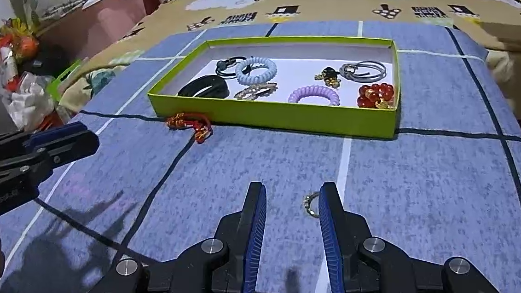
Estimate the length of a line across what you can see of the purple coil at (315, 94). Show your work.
True size ≈ 5.0 cm
Endpoints: (292, 93), (338, 96)
Size in pixels = sqrt((338 - 292)^2 + (96 - 93)^2) = 46 px
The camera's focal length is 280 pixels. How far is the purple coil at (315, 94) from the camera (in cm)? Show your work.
Depth = focal length * true size / size in pixels = 280 * 5.0 / 46 = 30.4 cm
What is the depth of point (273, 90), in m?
0.331
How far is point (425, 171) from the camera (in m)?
0.210
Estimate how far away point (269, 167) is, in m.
0.240
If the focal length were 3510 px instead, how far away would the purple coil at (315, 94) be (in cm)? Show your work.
Depth = focal length * true size / size in pixels = 3510 * 5.0 / 46 = 381.5 cm
